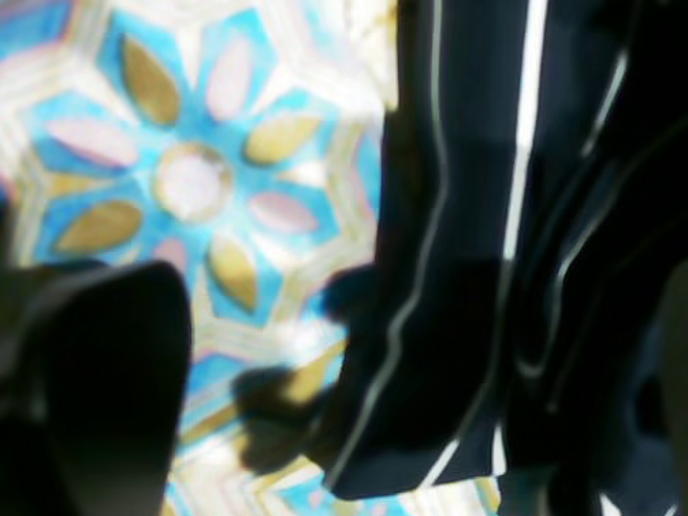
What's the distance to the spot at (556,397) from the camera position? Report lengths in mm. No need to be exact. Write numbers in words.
One hundred seventy-seven millimetres.

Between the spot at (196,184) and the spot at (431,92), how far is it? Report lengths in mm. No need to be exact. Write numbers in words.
Fifty-seven millimetres.

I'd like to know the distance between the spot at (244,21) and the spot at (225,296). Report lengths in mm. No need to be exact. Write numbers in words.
Fifty-nine millimetres.

